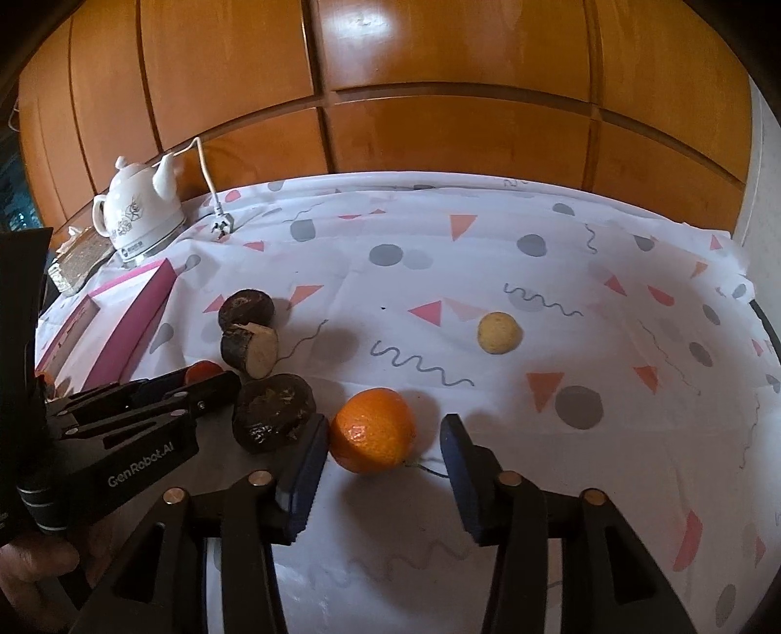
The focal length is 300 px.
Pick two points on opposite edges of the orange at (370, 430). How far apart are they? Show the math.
Real size: about 3.4 cm
Edges: (364, 390), (378, 472)
Apparent size = sqrt((378 - 364)^2 + (472 - 390)^2) = 83 px
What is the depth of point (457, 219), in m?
0.259
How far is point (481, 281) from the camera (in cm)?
23.5
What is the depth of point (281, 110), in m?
0.345
